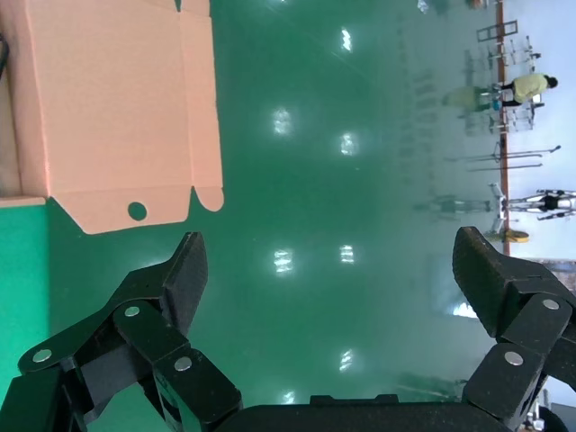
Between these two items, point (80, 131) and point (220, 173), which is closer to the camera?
point (80, 131)

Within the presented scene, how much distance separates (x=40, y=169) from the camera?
16.21 inches

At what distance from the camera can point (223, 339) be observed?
0.690 meters

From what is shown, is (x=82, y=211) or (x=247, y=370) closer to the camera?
(x=82, y=211)

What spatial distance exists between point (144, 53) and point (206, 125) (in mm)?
117

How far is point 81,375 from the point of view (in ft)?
0.302

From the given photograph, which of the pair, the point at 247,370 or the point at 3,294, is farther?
the point at 247,370

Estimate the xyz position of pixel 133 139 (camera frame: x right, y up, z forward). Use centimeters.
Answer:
(-18.4, 9.2, 47.6)

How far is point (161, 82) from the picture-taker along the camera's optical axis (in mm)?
504

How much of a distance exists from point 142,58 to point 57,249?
0.819ft

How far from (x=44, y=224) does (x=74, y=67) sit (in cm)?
17.6

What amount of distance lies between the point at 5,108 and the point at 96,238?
17.1cm

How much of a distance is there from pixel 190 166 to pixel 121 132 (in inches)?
3.95

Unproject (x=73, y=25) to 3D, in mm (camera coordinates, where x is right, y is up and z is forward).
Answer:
(-229, 203, 428)

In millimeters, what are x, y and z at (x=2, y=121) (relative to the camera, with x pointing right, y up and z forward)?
(-298, 98, 421)

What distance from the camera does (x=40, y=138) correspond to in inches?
16.09

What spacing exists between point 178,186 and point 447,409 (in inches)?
19.35

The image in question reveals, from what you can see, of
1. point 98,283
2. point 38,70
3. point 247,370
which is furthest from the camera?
point 247,370

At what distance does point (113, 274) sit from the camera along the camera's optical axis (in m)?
0.523

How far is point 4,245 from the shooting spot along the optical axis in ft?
1.382

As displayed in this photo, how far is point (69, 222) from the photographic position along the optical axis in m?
0.476

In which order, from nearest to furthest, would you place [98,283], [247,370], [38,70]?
[38,70]
[98,283]
[247,370]

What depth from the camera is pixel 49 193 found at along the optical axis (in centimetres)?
41.0
